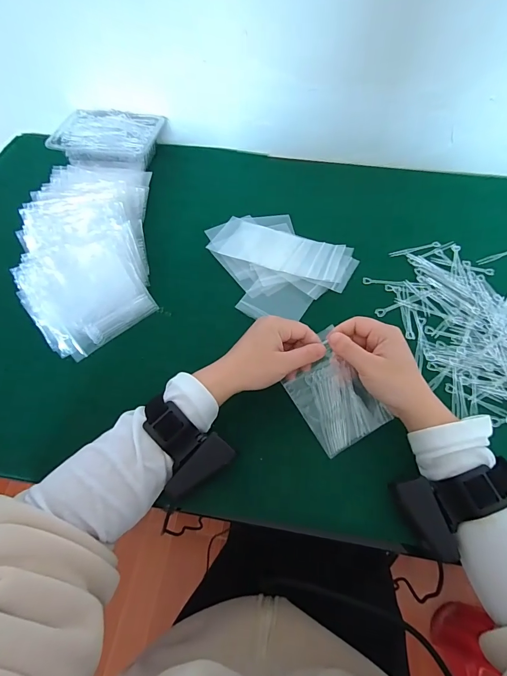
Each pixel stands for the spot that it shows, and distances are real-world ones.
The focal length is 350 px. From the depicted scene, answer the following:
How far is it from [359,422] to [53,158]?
2.648ft

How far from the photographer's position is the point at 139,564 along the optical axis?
0.920 meters

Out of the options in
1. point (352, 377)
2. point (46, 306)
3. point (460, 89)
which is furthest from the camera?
point (460, 89)

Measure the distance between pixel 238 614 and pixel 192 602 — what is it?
4.85 inches

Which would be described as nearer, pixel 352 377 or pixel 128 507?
pixel 128 507

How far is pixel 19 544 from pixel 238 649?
10.50 inches

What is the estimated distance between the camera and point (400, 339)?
0.354m

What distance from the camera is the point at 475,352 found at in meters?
0.428

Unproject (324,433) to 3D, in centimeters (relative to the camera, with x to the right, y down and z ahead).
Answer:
(7.5, 10.1, 37.3)

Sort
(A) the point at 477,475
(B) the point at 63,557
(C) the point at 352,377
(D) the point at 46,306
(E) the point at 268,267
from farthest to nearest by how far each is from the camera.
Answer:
(E) the point at 268,267
(D) the point at 46,306
(C) the point at 352,377
(A) the point at 477,475
(B) the point at 63,557

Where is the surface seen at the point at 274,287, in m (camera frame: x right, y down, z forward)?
(0.029, -0.070, 0.485)

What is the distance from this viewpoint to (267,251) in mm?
512

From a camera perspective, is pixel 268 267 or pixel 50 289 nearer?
pixel 50 289

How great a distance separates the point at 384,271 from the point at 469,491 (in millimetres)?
304

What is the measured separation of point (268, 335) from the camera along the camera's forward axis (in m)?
0.364

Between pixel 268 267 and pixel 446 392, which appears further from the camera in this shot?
pixel 268 267

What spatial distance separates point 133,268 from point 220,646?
1.463 feet

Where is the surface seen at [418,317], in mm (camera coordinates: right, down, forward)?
(217, -27, 464)

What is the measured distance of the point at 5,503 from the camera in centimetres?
29.5

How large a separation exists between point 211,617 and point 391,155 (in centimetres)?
75.0

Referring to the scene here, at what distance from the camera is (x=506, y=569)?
28.7 centimetres

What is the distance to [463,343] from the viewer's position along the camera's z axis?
0.438 m

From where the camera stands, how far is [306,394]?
14.82 inches
